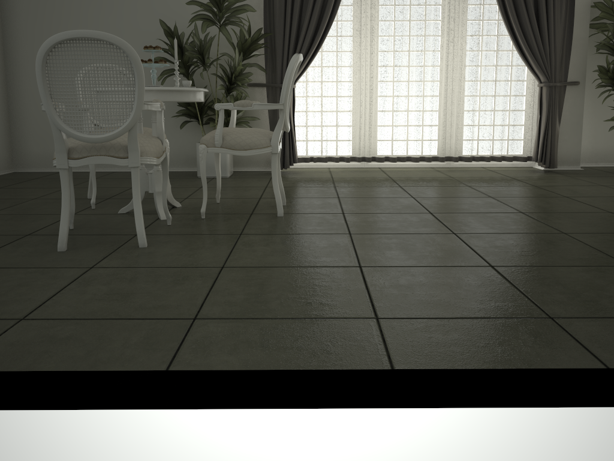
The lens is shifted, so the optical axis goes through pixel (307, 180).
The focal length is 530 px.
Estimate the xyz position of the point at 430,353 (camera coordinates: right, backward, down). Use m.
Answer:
(0.36, -1.53, 0.50)

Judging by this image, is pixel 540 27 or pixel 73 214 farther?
pixel 540 27

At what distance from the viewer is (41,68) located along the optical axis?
2447mm

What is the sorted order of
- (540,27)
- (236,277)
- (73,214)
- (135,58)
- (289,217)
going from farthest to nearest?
(540,27) → (289,217) → (73,214) → (135,58) → (236,277)

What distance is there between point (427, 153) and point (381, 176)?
0.76 meters

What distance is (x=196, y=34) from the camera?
4952 mm

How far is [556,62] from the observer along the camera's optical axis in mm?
5554

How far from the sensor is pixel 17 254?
2.58 metres

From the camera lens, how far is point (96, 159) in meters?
2.63

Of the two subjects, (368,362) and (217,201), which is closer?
(368,362)

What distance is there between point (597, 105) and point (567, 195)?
2.53 metres

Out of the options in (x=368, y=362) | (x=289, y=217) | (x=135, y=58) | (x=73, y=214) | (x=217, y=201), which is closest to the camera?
(x=368, y=362)

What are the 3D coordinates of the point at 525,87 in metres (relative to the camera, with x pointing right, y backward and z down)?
(2.39, -5.79, -1.01)

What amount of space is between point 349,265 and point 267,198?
186 cm

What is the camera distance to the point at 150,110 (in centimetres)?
267

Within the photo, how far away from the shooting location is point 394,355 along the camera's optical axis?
1.52 meters

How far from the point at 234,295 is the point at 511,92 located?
4.78m

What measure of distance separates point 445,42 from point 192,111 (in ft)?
9.17

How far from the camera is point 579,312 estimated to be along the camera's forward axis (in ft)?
5.99

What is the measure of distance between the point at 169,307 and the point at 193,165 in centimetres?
421

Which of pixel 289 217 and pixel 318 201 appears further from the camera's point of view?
pixel 318 201

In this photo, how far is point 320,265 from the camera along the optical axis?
239cm

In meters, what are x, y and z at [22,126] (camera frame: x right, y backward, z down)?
(-3.19, -5.93, -0.60)
